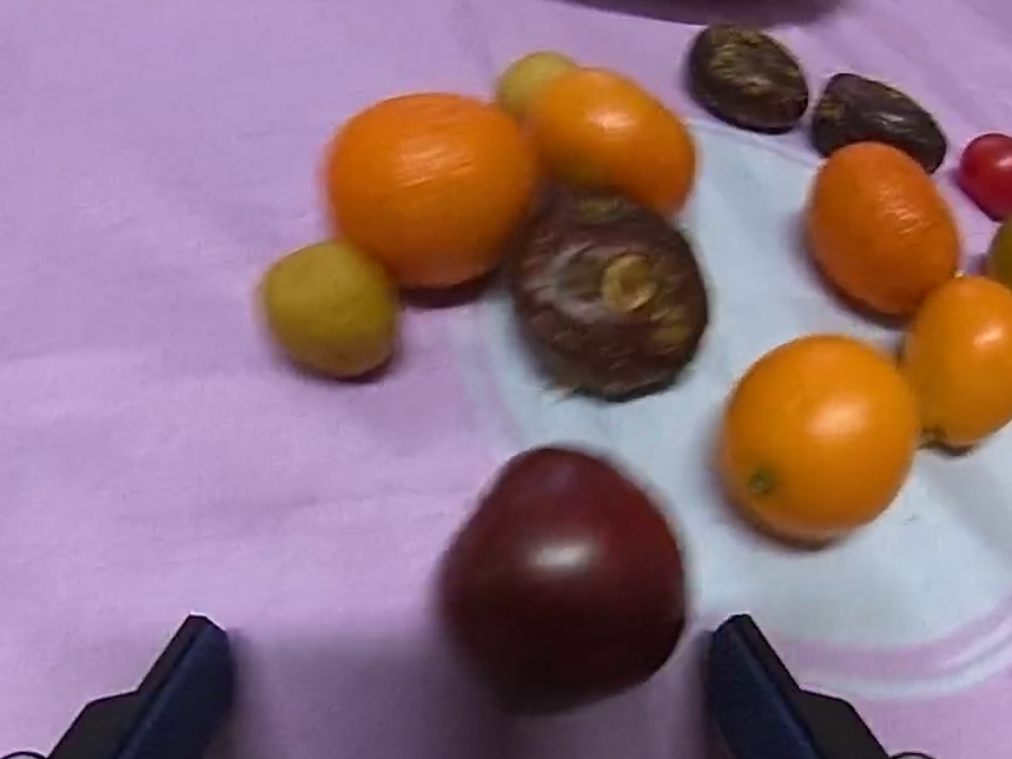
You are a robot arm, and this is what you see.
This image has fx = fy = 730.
[request] Sweeping the dark red round fruit at column 567, row 576 closer to the cherry tomato at column 998, row 172: fingers go on which side of the dark red round fruit at column 567, row 576, right or left, in the camera view?
[reply] left
[request] Would choosing the small orange fruit at column 821, row 416 be an error if the request was for whichever of the small orange fruit at column 821, row 416 and the cherry tomato at column 998, row 172 is further left in the image?
[reply] no
[request] If the small orange fruit at column 821, row 416 is dragged toward the dark red round fruit at column 567, row 576, which side of the small orange fruit at column 821, row 416 leads, right or left?
[reply] left
[request] If a point cloud filter discards everything beyond a cutoff distance, which of the dark red round fruit at column 567, row 576 or the cherry tomato at column 998, row 172 could survive while the other is cut?
[reply] the dark red round fruit
[request] A caption banner slides in from one edge of the photo. From which edge, bottom or top, must it come to cover the small orange fruit at column 821, row 416 before the dark red round fruit at column 567, row 576?
[reply] top
